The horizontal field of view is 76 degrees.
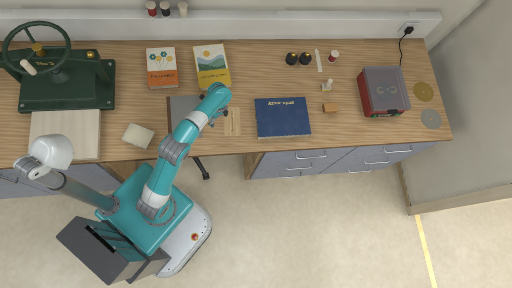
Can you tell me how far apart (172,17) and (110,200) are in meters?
0.866

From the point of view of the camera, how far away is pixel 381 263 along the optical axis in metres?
2.335

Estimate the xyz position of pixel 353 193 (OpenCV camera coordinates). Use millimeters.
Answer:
(733, 372, 2468)

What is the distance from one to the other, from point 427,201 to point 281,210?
1009 mm

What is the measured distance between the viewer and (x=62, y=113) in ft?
4.781

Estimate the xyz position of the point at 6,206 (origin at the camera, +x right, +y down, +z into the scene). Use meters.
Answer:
(-1.610, 0.403, 2.118)

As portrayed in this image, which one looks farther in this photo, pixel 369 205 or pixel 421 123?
pixel 369 205

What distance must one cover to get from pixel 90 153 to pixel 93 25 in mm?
597

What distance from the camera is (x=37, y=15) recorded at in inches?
56.67

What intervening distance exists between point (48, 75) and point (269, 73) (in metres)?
1.003

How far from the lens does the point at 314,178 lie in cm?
246.2

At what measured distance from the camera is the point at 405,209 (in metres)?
2.485

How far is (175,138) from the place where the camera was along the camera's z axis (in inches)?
41.25

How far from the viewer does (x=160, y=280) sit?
2.108m

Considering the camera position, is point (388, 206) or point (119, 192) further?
point (388, 206)

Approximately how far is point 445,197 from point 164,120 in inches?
70.40

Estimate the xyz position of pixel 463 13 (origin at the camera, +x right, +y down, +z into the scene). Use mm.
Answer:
(1149, -722, 1816)

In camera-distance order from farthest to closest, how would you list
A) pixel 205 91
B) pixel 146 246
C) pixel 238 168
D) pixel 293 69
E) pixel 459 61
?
1. pixel 238 168
2. pixel 459 61
3. pixel 293 69
4. pixel 205 91
5. pixel 146 246

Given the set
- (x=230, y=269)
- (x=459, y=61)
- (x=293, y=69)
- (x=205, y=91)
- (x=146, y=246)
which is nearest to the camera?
(x=146, y=246)

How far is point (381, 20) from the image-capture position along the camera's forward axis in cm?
170.7

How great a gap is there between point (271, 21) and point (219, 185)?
120.7cm

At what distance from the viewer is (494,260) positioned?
245.7cm

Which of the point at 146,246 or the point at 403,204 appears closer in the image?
the point at 146,246
